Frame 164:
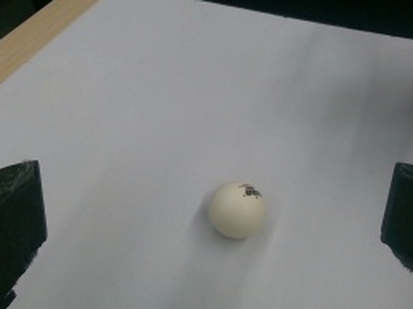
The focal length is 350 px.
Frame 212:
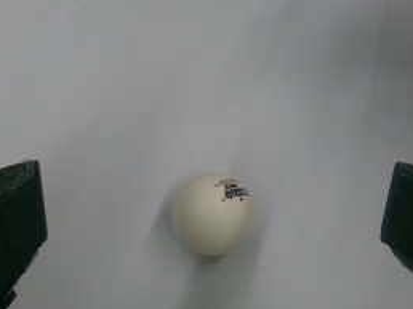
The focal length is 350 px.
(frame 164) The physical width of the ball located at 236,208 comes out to 0.040 metres.
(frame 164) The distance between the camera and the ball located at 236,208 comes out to 0.231 metres.
